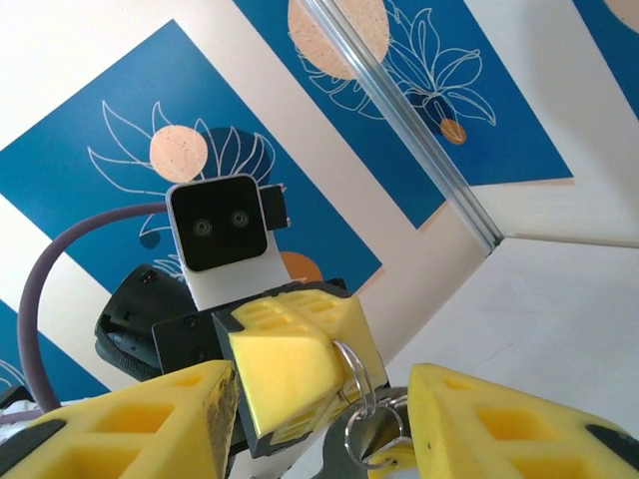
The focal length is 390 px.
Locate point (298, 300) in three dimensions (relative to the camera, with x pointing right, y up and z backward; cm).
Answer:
(-0.8, -2.5, -16.0)

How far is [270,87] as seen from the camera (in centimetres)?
74.3

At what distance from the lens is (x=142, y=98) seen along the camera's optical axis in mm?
682

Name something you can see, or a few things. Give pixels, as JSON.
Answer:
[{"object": "keyring", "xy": [356, 370]}, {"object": "keys", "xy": [391, 457]}]

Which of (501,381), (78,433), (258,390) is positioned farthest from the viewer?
(501,381)

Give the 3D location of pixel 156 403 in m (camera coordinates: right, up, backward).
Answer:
(-0.029, -0.030, -0.071)

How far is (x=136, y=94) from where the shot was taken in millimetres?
679

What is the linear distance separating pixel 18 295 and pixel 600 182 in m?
0.934

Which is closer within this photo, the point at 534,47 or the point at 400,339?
the point at 534,47

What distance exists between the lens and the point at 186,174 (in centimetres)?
71.1

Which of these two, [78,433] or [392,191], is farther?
[392,191]

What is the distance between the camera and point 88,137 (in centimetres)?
66.2

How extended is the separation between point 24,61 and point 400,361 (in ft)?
2.729

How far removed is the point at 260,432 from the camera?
0.374ft

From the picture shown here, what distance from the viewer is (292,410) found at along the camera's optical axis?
11.1cm

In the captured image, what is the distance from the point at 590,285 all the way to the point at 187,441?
68.3 centimetres

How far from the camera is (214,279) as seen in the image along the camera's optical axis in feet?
0.619

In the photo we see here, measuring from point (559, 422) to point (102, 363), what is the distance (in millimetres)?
781
